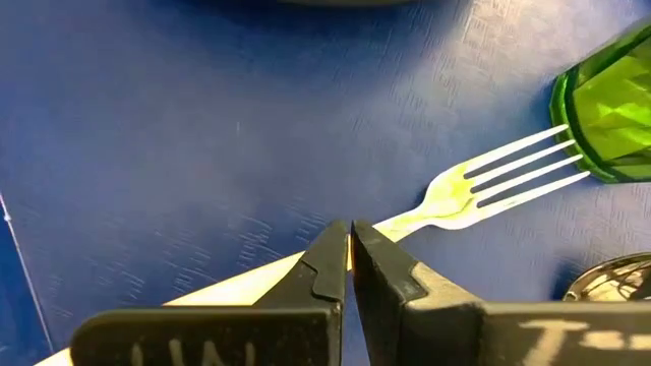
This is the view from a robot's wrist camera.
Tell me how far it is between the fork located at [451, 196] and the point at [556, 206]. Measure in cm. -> approximately 5 centimeters
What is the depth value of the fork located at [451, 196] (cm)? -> approximately 14 centimeters
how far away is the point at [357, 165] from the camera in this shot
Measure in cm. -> approximately 13 centimeters
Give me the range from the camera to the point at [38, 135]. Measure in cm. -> approximately 12 centimeters
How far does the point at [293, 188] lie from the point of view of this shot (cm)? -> approximately 13 centimeters
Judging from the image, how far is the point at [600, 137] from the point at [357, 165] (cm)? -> approximately 11 centimeters
